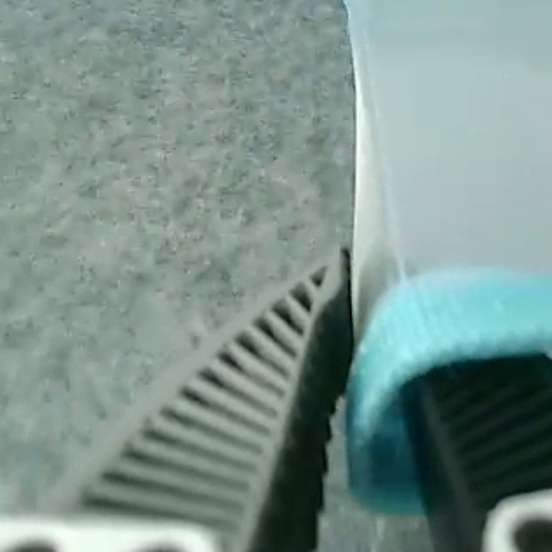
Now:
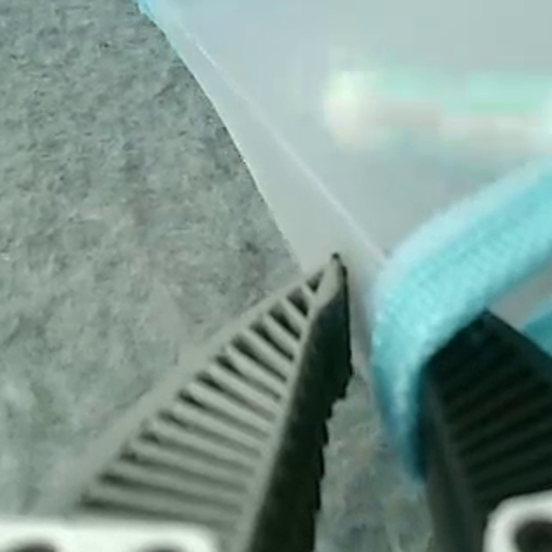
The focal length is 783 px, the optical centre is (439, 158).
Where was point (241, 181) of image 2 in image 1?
hidden
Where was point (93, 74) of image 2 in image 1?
[290, 44]
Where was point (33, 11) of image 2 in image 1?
out of view
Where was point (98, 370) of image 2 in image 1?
hidden
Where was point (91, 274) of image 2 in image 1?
[273, 232]
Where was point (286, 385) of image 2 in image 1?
on the gripper
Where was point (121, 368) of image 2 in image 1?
hidden
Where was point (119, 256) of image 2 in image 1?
[299, 221]
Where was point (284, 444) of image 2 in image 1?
on the gripper
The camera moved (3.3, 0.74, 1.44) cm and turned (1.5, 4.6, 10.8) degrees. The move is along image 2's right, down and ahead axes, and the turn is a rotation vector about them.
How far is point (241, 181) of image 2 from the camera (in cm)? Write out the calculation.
In image 1: hidden, so can't triangulate
Depth ≈ 23.3 cm
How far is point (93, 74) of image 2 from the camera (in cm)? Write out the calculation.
In image 1: (290, 44)
Lens distortion: small
With the camera's turn undone = (290, 44) rotated by (-1.5, -4.6, -10.8) degrees = (207, 99)
Shift in x = 207 - 93 = 114 px
Pixels from centre = 207 - 439 = -232 px
Depth = (focal length × move right - pixels from centre × move ahead) / shift = (783 × 3.3 - (-232) × 1.44) / 114 = (2583.9 - (-334.08)) / 114 = 2917.98 / 114 = 25.6 cm
